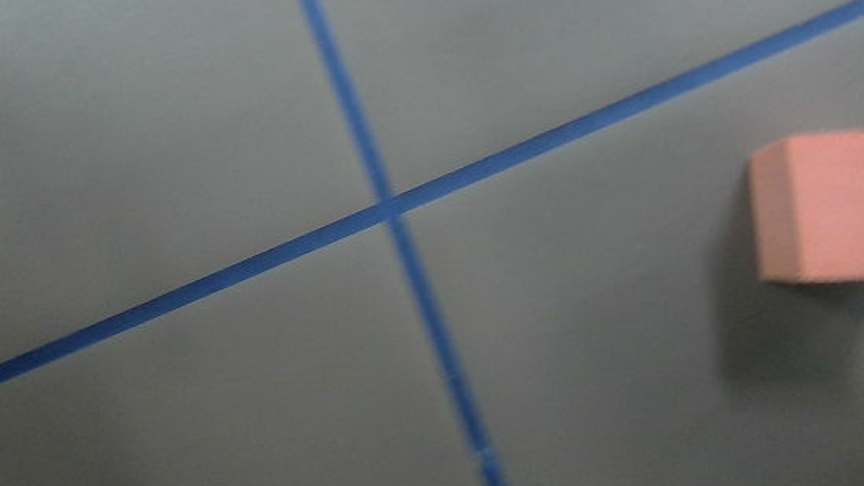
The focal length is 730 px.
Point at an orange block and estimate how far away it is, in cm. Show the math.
Location: (847, 202)
Edge pixels: (839, 131), (853, 282)
Apparent size = √((853 - 839)² + (282 - 131)²) = 152 px
True size ≈ 6.5 cm
Distance from the camera = focal length × true size / apparent size = 730 × 6.5 / 152 = 31.2 cm
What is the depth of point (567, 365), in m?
0.372
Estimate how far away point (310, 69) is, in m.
0.400
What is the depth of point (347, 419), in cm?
37.9
